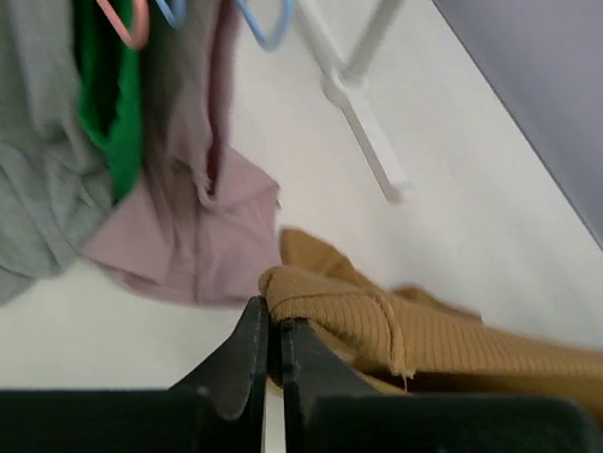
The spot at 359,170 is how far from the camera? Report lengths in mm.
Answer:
It's about 609 millimetres away.
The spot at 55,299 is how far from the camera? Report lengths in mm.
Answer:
It's about 417 millimetres away.
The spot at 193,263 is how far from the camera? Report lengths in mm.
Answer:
It's about 469 millimetres away.
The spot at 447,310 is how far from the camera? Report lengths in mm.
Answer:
It's about 543 millimetres away.
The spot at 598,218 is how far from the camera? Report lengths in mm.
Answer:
It's about 760 millimetres away.
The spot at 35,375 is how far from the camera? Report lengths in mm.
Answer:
It's about 384 millimetres away.
